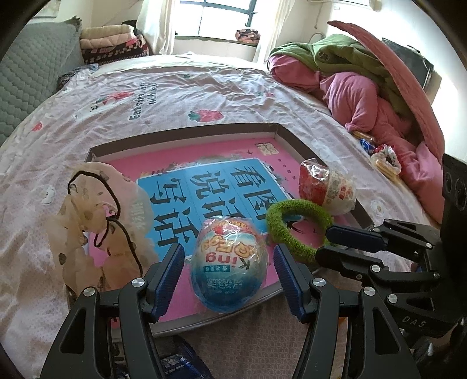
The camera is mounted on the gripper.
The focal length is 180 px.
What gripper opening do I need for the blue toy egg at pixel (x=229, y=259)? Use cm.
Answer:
4.9
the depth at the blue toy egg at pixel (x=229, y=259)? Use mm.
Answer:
100
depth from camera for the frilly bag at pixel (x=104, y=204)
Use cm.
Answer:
10.1
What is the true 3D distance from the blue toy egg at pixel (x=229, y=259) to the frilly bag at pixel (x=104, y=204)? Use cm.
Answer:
9.1
